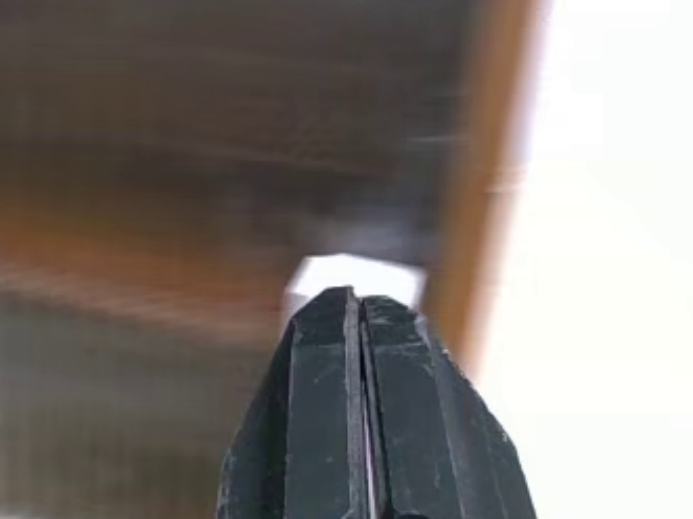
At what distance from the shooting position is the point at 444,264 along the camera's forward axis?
0.490 ft

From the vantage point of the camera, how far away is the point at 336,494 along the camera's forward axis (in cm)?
7.1

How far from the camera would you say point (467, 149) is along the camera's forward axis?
0.148m

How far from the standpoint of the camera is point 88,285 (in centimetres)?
17.9

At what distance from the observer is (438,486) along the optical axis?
0.073 metres

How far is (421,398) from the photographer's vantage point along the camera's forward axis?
3.24 inches
